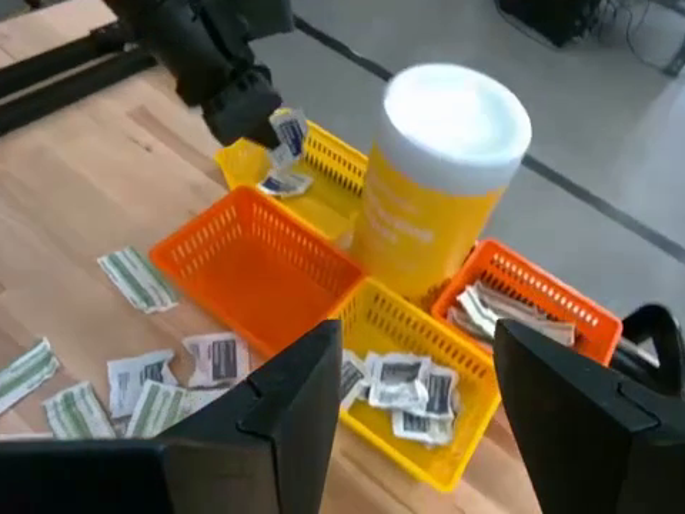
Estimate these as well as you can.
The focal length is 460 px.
dist the orange basket located at column 251, row 264 to the cup located at column 437, row 170 (m) ... 0.24
the cup located at column 437, row 170 major axis length (m) ... 0.18
the cup located at column 437, row 170 width (m) ... 0.10
